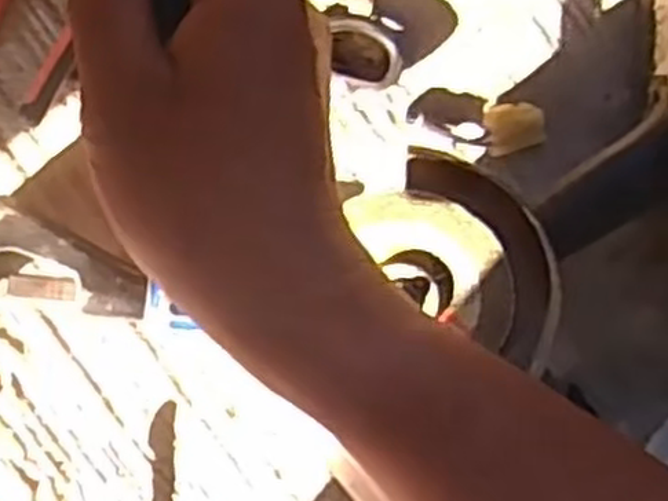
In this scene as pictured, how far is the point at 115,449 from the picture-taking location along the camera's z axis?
0.455m

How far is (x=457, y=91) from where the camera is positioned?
1.498ft

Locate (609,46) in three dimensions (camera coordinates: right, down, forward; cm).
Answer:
(12.4, -9.5, 46.7)

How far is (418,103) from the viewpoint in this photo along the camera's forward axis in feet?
1.488

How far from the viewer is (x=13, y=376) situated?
43.9cm

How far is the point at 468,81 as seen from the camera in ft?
1.501

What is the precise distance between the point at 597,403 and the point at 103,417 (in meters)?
0.238

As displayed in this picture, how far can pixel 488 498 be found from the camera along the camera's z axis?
27.7 centimetres

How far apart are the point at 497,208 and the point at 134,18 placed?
15.9cm

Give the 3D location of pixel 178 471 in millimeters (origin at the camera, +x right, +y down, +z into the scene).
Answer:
(-78, 108, 463)

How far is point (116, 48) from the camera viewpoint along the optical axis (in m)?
0.272

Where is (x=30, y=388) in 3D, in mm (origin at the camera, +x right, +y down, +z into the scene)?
(-146, 67, 443)

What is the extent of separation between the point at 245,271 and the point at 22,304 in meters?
0.204

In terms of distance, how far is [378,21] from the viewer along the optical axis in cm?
43.9

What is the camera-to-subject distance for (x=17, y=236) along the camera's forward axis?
15.95 inches
